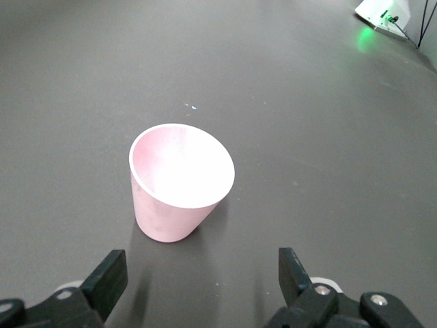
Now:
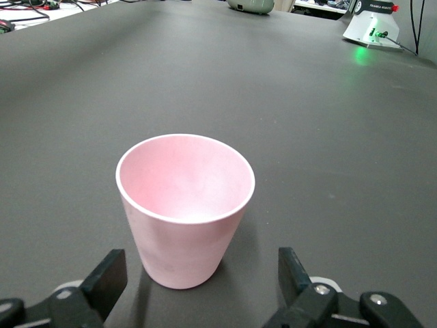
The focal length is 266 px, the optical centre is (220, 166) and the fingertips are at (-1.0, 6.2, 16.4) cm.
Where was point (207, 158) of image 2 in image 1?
[200, 148]
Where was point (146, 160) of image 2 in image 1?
[151, 144]
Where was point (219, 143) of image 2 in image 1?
[212, 137]
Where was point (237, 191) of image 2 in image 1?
[221, 182]
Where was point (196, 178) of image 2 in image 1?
[189, 163]
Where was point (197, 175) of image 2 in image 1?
[190, 161]
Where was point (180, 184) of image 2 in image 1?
[175, 163]
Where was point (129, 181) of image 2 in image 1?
[138, 162]
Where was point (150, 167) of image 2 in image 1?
[154, 150]
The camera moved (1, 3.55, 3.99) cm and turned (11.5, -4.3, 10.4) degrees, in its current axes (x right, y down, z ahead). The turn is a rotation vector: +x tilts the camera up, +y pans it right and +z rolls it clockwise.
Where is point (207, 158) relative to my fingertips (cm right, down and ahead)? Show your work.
Same point in image 1: (200, 148)
Lens distortion: small
Without the rotation = (200, 148) rotated by (-11.5, 4.3, -10.4) degrees = (222, 203)
Shift in y = 203 - 158 = 45 px
Pixels from centre = 203 - 166 = 37 px
Depth = (focal length * move down - pixels from centre * move ahead) / shift = (266 * 3.55 - 37 * 3.99) / 45 = (944.3 - 147.63) / 45 = 796.67 / 45 = 17.7 cm
Right of the camera = (x - centre x) * depth / focal length = (207 - 220) * 17.7 / 266 = -0.9 cm
Down from the camera = (y - centre y) * depth / focal length = (158 - 166) * 17.7 / 266 = -0.5 cm
From the fingertips = (right, down, depth) - fingertips = (-0.9, -0.5, 17.7) - (-1.0, 6.2, 16.4) = (0.1, -6.7, 1.3) cm
Between the fingers? no
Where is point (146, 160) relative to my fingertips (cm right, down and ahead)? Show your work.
Same point in image 1: (151, 144)
Lens distortion: small
Without the rotation = (151, 144) rotated by (-11.5, 4.3, -10.4) degrees = (173, 208)
Shift in y = 208 - 160 = 48 px
Pixels from centre = 208 - 166 = 42 px
Depth = (focal length * move down - pixels from centre * move ahead) / shift = (266 * 3.55 - 42 * 3.99) / 48 = (944.3 - 167.58) / 48 = 776.72 / 48 = 16.2 cm
Right of the camera = (x - centre x) * depth / focal length = (146 - 220) * 16.2 / 266 = -4.5 cm
Down from the camera = (y - centre y) * depth / focal length = (160 - 166) * 16.2 / 266 = -0.4 cm
From the fingertips = (right, down, depth) - fingertips = (-4.5, -0.4, 16.2) - (-1.0, 6.2, 16.4) = (-3.5, -6.6, -0.2) cm
Between the fingers? no
